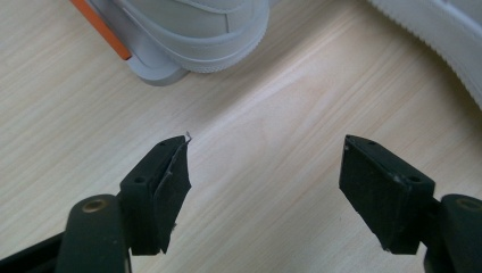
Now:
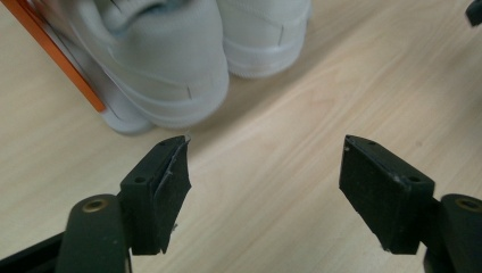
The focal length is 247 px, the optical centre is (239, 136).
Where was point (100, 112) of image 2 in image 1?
[125, 59]
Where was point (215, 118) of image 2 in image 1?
[253, 61]
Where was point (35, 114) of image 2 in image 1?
[59, 66]
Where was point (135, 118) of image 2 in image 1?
[164, 65]
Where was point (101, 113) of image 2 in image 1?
[127, 60]
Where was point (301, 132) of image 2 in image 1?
[355, 73]
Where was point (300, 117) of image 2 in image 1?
[353, 55]
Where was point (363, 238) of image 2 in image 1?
hidden
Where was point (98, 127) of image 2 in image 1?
[125, 78]
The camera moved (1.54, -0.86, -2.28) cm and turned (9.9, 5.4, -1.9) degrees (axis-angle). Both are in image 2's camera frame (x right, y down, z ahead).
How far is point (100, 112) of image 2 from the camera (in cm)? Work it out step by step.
Match in image 1: (125, 59)
Lens distortion: small
Corrected for the turn = (125, 59) rotated by (-9.9, -5.4, 1.9) degrees = (103, 97)
Parallax in y = 97 − 112 = -15 px
Pixels from centre = 97 − 136 = -39 px
Depth = (focal length × move down − pixels from centre × move ahead) ÷ parallax = (247 × (-0.86) − (-39) × (-2.28)) ÷ (-15) = (-212.42 − 88.92) ÷ (-15) = -301.34 ÷ (-15) = 20.1 cm
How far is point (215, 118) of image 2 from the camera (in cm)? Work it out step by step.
Match in image 1: (253, 61)
Lens distortion: small
Corrected for the turn = (253, 61) rotated by (-9.9, -5.4, 1.9) degrees = (231, 106)
Parallax in x = 231 − 215 = 16 px
Pixels from centre = 231 − 239 = -8 px
Depth = (focal length × move right − pixels from centre × move ahead) ÷ parallax = (247 × 1.54 − (-8) × (-2.28)) ÷ 16 = (380.38 − 18.24) ÷ 16 = 362.14 ÷ 16 = 22.6 cm
